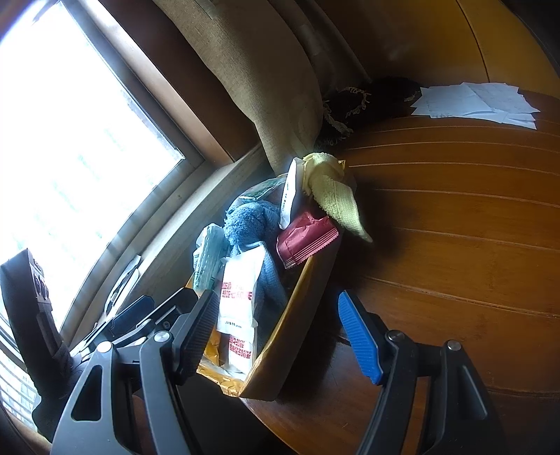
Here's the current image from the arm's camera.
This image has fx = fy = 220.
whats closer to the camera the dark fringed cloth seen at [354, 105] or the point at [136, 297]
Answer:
The point at [136, 297]
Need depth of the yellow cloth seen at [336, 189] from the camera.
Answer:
0.200 m
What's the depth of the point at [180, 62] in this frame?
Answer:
0.266 m
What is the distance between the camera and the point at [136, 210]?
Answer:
0.370 m
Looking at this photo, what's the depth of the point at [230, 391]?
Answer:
0.127 m
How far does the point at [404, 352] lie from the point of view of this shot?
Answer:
0.061 m
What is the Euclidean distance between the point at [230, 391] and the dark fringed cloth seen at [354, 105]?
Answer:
0.560 m
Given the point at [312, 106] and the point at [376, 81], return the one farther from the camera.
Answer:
The point at [376, 81]
